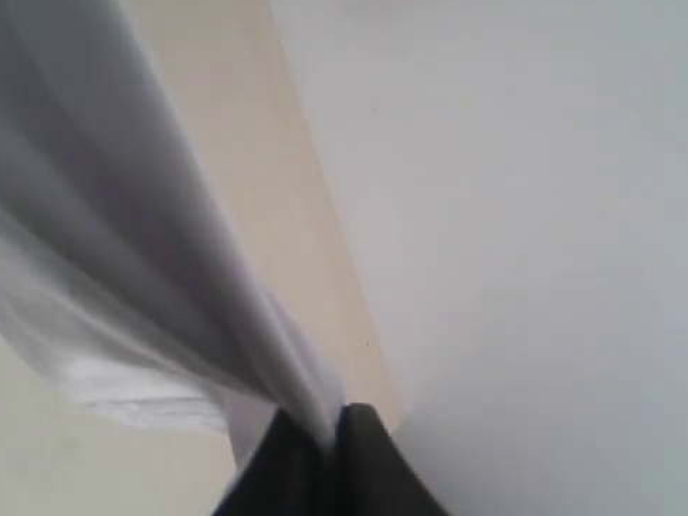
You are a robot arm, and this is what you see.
Where along the depth axis is pixel (x=544, y=512), counting from the camera? -> 717mm, roughly.
Identify whichever of pixel (x=329, y=192) and pixel (x=382, y=467) lies farther from the camera. -> Pixel (x=329, y=192) sits farther back.
Give the 3D distance separating pixel (x=505, y=47) and pixel (x=329, y=192). -> Roughly 235mm.
In this picture, how far from the camera is pixel (x=419, y=33)? -> I'd say 579mm.
